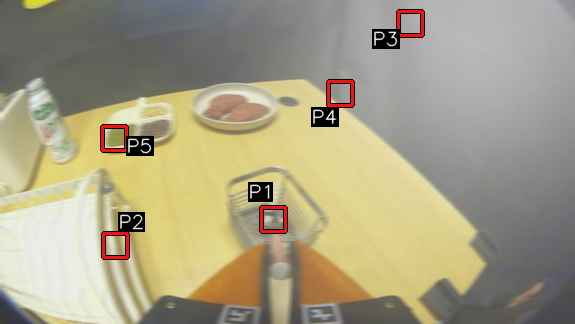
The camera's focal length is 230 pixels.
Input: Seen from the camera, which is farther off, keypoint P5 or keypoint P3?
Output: That would be keypoint P3.
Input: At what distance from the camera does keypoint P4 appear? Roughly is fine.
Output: Maybe 968 millimeters.
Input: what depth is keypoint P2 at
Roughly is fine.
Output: Keypoint P2 sits about 207 millimeters away.
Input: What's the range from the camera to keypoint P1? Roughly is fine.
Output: Around 267 millimeters.
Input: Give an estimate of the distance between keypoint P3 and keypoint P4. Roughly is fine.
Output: Just about 485 millimeters.
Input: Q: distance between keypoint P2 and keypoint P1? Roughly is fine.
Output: 211 millimeters
